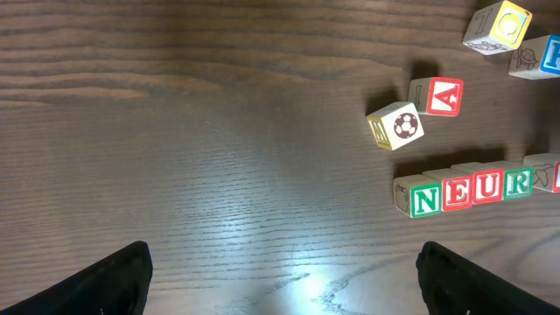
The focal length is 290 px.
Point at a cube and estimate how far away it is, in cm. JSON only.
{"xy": [499, 25], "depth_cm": 22.7}
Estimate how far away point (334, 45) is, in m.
0.243
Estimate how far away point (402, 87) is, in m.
0.257
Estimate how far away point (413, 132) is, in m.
0.233
